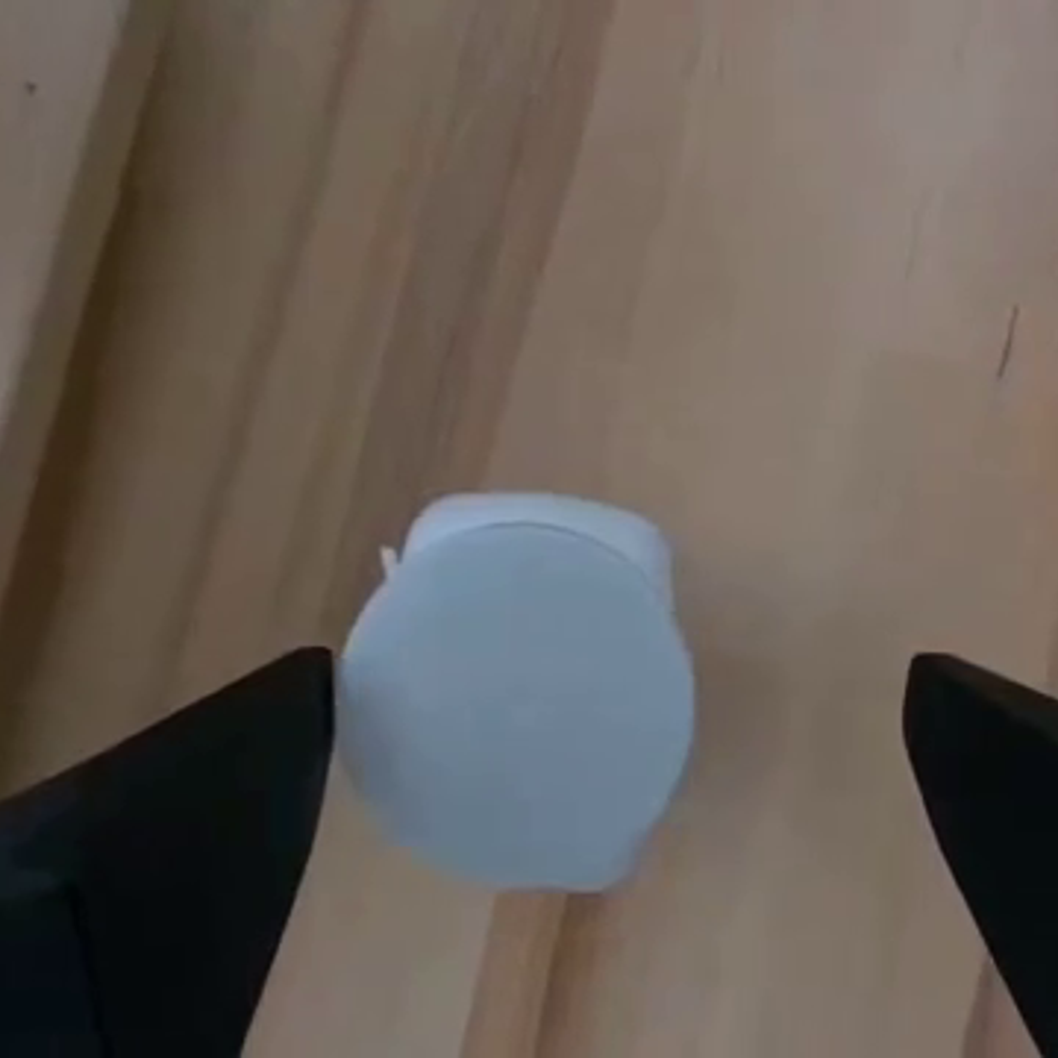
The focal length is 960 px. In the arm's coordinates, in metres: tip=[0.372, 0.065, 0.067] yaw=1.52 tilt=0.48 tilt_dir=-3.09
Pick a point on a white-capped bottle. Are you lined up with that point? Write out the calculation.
White-capped bottle: pixel (521, 730)
Spot straight below the gripper: (641, 703)
Gap right in the picture ≈ -0.013 m
Gap up in the picture ≈ -0.002 m
Picture right, in the arm's axes = (cos(yaw), sin(yaw)) = (cos(1.52), sin(1.52)) = (0.051, 0.999)
Picture up, in the arm's axes = (-sin(yaw), cos(yaw)) = (-0.999, 0.051)
Move = gap right · picture right + gap up · picture up = -0.013 · (0.051, 0.999) + (-0.002) · (-0.999, 0.051) = (0.001, -0.013) m
New position = tip + move = (0.372, 0.065) + (0.001, -0.013) = (0.373, 0.052) m
Length of the move = √(0.001² + (-0.013)²) = 0.013 m
Lined up (within 0.02 m)? 0.013 < 0.02, so yes
